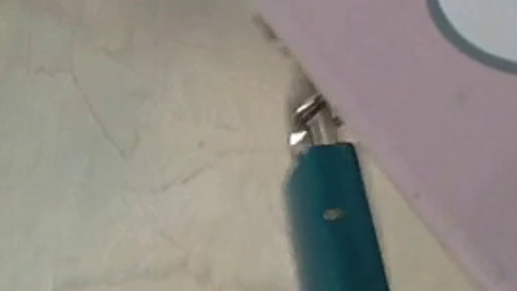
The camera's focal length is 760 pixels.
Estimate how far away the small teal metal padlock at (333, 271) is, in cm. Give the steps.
Real span ≈ 1.1 cm
Endpoints: (298, 277), (383, 263)
Apparent span = √((383 − 298)² + (277 − 263)²) = 86 px
Distance = focal length × real span ÷ apparent span = 760 × 1.1 ÷ 86 = 9.7 cm
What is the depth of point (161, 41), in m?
0.259
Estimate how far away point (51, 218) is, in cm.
26.9
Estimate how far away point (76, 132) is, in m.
0.276
